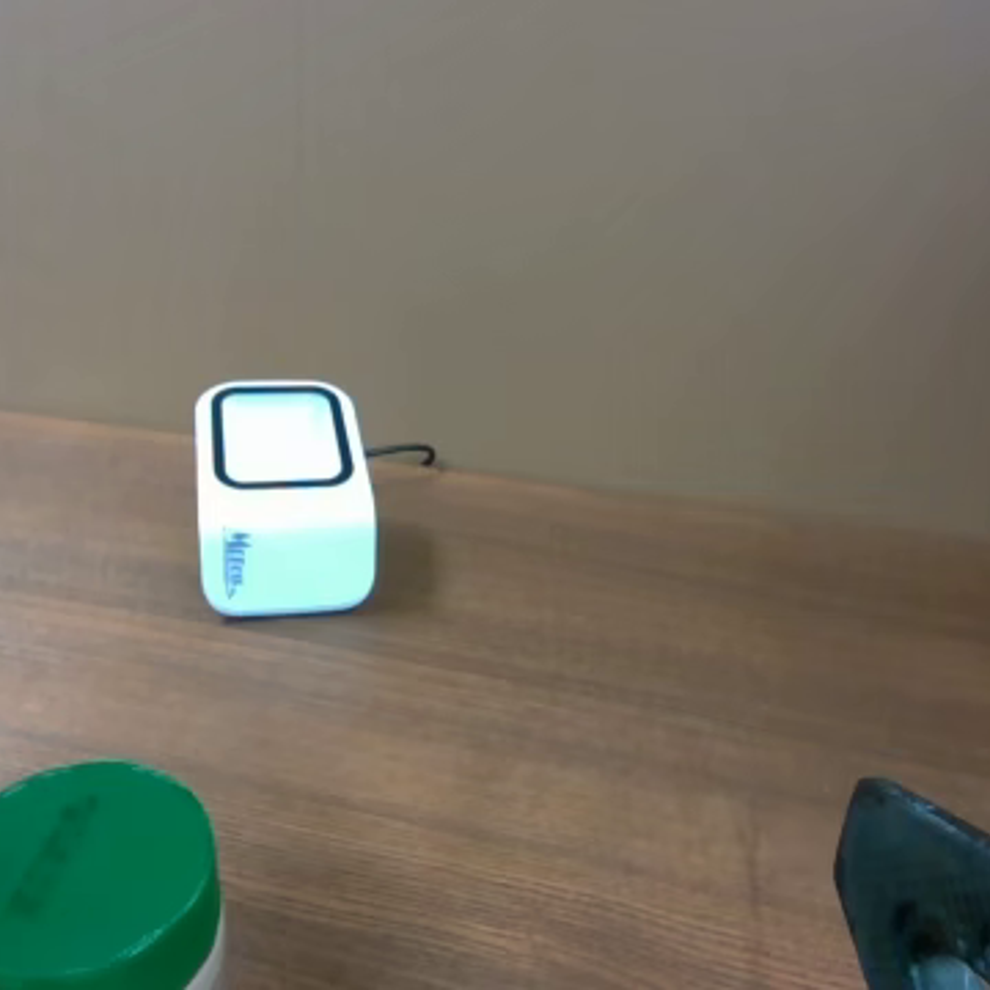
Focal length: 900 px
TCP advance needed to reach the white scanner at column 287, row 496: 335 millimetres
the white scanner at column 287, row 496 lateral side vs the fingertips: Left
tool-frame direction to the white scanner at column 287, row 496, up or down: Down
